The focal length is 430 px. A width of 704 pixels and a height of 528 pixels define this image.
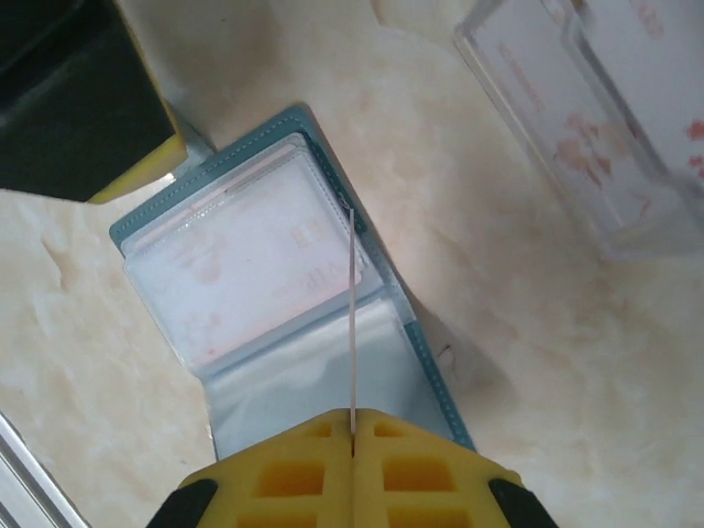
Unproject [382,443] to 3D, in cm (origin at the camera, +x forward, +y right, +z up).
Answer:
(7.4, 0.5, -3.0)

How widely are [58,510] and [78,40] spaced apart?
0.246 m

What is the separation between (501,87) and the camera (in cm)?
16.1

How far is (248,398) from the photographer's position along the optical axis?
18.6 cm

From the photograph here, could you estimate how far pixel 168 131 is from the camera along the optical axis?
4.87 inches

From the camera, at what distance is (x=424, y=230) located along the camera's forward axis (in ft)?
0.576

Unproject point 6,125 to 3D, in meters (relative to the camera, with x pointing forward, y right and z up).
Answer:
(0.099, -0.080, 0.033)

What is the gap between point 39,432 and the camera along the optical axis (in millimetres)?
226

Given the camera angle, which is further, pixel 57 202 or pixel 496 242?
pixel 57 202

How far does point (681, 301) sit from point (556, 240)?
53 mm

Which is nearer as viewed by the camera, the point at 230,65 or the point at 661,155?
the point at 661,155

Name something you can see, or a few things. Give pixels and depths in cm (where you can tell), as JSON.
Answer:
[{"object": "open card holder", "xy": [276, 286], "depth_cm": 17.6}, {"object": "thin pinkish-white credit card", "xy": [352, 319]}, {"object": "clear plastic box", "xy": [594, 122]}]

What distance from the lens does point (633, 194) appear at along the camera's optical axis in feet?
0.483

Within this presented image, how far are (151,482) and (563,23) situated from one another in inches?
10.51

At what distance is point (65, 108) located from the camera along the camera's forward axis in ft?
0.337

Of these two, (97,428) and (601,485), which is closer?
(601,485)

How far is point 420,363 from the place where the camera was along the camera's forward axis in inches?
6.49

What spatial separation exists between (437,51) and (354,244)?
0.079 meters
